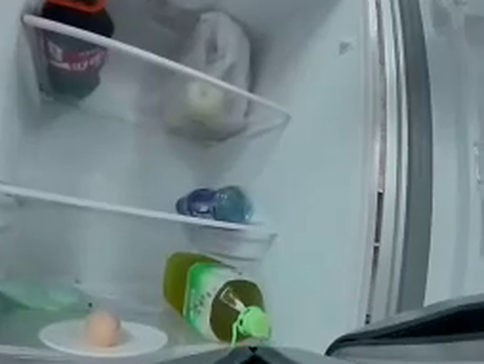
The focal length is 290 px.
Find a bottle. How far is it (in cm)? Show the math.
Location: (214, 298)
Edges: (201, 332), (233, 269)
Size in pixels = √((233 - 201)² + (332 - 269)²) = 71 px
Physical size ≈ 9.9 cm
Depth = focal length × physical size / size in pixels = 290 × 9.9 / 71 = 40.4 cm
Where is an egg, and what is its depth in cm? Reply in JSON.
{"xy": [103, 330], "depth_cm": 28.9}
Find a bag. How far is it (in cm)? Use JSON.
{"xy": [197, 107], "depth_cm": 51.3}
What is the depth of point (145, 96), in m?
0.60
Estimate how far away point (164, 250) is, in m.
0.62
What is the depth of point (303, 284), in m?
0.40
